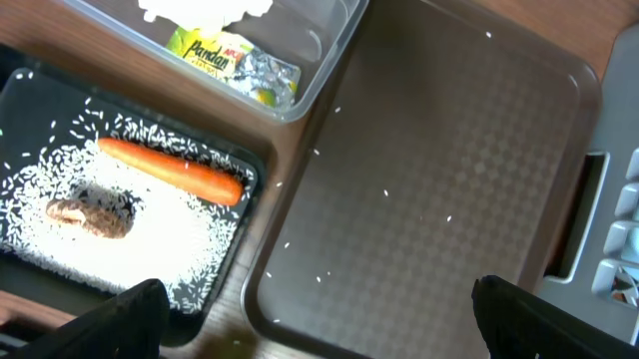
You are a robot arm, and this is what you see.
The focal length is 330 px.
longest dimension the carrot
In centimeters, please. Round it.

14 cm

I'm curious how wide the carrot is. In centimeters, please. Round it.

2 cm

